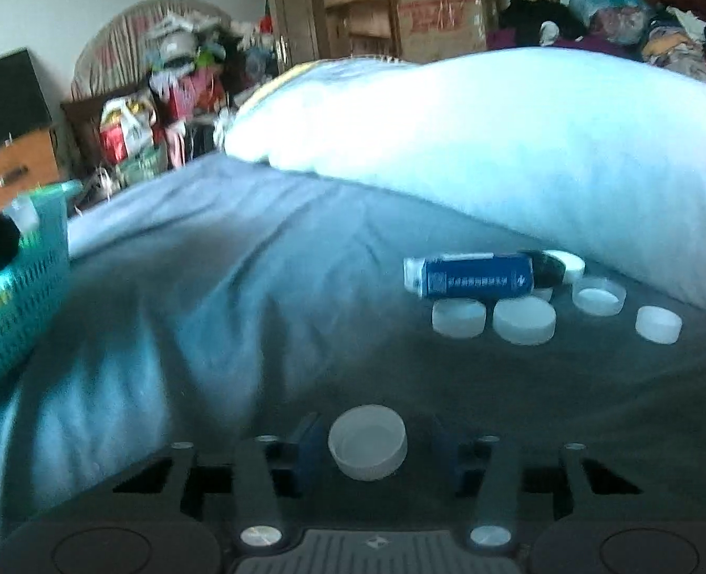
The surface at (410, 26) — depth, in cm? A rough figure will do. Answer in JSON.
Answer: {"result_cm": 145}
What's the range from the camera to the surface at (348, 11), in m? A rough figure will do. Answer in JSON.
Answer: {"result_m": 4.67}
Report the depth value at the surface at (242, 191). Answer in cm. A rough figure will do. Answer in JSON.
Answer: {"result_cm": 58}
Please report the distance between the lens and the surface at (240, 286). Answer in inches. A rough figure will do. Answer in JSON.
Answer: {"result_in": 12}
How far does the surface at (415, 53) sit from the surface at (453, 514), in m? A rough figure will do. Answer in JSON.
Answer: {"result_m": 1.77}
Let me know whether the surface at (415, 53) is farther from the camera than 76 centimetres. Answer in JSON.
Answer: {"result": true}
